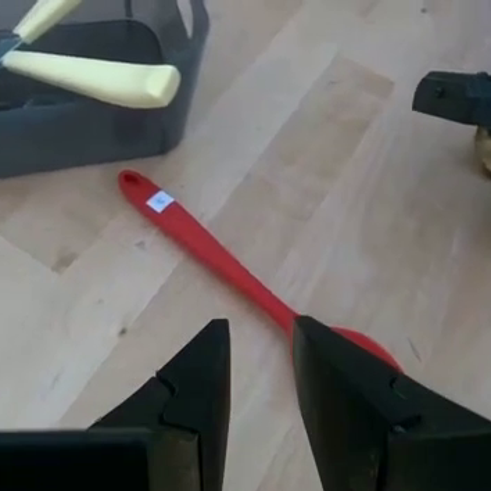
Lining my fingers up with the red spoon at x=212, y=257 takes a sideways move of twelve millimetres left.
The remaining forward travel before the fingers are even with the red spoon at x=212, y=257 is one hundred twenty-eight millimetres.
